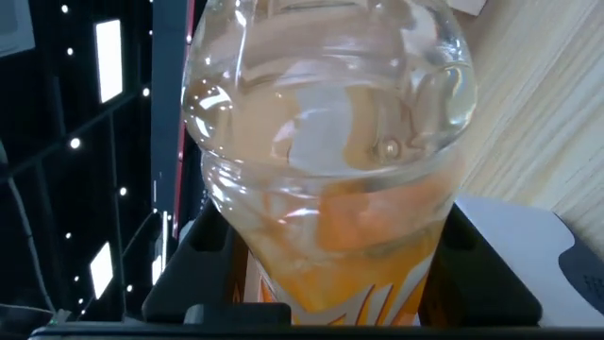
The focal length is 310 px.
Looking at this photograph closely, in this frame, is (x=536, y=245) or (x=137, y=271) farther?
(x=137, y=271)

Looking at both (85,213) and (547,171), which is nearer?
(547,171)

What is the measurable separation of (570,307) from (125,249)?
435.6 centimetres

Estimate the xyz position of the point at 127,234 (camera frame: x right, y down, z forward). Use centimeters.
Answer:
(-206.4, 77.5, 370.0)

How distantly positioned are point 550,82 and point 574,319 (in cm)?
16.2

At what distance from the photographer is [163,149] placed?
198.9 cm

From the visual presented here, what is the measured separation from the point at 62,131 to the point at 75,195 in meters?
0.623

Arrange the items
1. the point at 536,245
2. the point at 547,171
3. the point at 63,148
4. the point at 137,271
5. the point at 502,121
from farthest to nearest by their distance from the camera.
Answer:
the point at 137,271 > the point at 63,148 > the point at 502,121 > the point at 547,171 > the point at 536,245

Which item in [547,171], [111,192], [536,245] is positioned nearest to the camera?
[536,245]

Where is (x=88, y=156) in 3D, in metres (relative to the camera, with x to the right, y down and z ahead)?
(-1.936, -0.123, 2.819)

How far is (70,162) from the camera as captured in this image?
2.669 m

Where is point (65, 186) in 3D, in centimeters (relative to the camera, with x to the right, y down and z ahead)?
(-206.4, 14.7, 271.4)

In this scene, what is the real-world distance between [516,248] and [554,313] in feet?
0.100

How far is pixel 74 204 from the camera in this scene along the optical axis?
9.307 feet

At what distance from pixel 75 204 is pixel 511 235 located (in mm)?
3484

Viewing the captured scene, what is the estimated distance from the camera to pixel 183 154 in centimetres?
191.8

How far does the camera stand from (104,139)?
115.74 inches

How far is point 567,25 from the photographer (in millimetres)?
199

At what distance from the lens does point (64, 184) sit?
106.41 inches

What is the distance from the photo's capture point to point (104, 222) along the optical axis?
3275mm

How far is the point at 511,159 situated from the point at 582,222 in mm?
68

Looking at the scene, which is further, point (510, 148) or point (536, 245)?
point (510, 148)

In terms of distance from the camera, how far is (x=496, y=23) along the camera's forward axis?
0.272m
